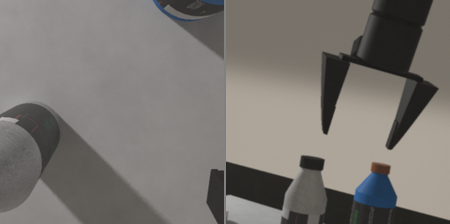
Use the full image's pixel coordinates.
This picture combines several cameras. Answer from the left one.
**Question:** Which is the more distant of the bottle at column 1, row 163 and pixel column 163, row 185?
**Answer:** Pixel column 163, row 185

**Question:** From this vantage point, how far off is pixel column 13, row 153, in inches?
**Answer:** Approx. 7.1 in

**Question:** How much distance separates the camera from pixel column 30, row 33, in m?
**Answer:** Approx. 0.289 m

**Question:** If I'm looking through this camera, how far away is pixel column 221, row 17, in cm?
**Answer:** Approx. 29.0 cm

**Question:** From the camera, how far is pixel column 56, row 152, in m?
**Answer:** Approx. 0.306 m

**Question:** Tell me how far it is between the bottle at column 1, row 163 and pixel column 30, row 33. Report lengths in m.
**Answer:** Approx. 0.152 m

